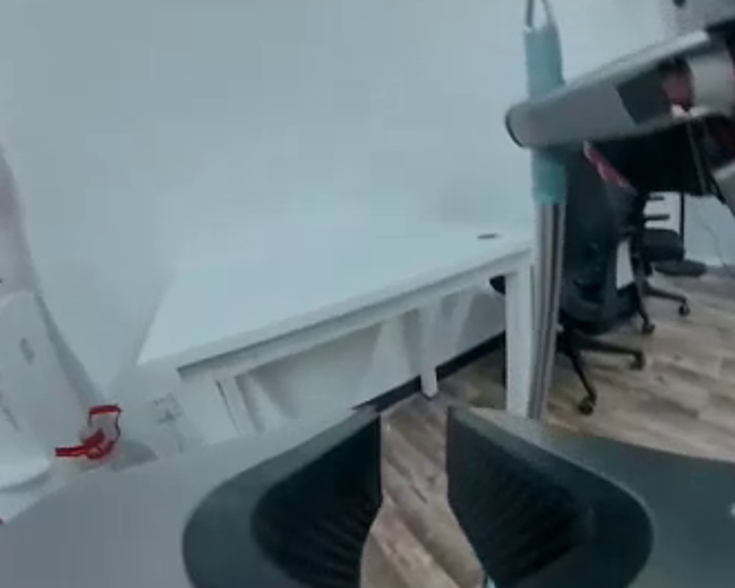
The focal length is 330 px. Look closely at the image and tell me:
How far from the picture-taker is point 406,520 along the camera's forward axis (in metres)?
0.907

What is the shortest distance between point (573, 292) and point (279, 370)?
40.32 inches

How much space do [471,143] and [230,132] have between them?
932mm

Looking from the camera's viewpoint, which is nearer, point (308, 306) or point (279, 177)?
point (308, 306)

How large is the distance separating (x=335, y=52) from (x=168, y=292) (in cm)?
89.1

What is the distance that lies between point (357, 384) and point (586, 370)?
0.994 meters

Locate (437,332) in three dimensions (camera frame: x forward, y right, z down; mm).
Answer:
(1419, 298, 171)

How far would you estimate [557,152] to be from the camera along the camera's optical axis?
5.40 inches

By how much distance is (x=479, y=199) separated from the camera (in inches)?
53.26

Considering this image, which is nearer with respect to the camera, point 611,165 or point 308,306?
point 611,165

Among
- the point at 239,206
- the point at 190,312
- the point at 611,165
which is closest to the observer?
the point at 611,165

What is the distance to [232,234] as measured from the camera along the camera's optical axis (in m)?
0.980

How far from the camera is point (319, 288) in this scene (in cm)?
63.6

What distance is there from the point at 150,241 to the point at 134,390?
0.469m

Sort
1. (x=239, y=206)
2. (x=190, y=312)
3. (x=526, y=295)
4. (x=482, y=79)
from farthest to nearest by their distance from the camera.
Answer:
(x=482, y=79)
(x=239, y=206)
(x=526, y=295)
(x=190, y=312)

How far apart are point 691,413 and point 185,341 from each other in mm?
1545

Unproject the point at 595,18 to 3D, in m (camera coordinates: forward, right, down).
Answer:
(1.458, 1.471, -1.794)

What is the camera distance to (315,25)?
0.889 m

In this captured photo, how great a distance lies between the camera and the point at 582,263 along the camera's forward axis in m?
0.970

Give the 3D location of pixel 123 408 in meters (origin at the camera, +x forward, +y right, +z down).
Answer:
(0.955, -0.776, 0.377)

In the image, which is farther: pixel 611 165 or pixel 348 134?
pixel 348 134

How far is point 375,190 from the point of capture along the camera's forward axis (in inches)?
44.89

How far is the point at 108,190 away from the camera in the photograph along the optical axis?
79.7 cm
